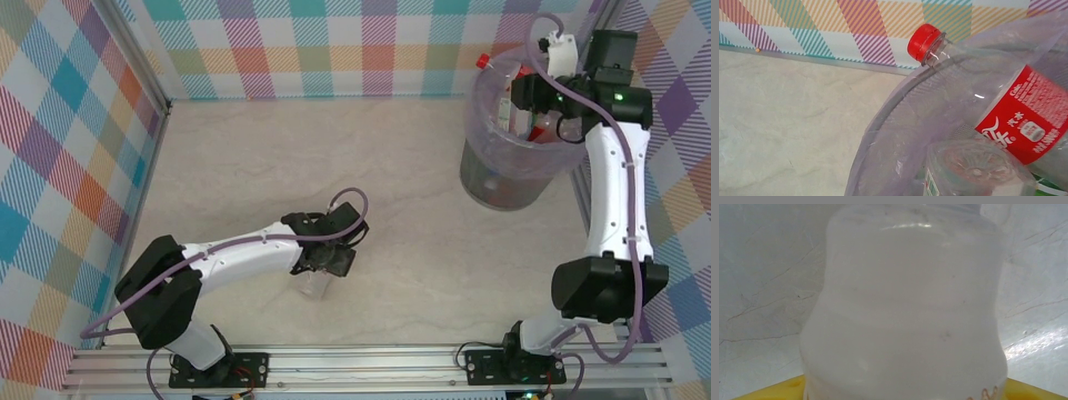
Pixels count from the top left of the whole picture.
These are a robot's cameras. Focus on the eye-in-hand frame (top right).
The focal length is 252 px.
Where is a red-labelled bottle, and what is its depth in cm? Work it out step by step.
Location: (1028, 116)
Edges: (1008, 150), (1055, 83)
Size in the image = sqrt((1055 - 1008)^2 + (150 - 83)^2) = 82 px
Real size ≈ 5.5 cm
Distance = focal length * real size / size in the image = 252 * 5.5 / 82 = 16.9 cm
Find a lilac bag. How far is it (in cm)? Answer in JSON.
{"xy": [906, 91], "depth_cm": 20.3}
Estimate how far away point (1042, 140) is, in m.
0.16
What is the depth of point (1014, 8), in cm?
39.6
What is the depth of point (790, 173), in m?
0.50
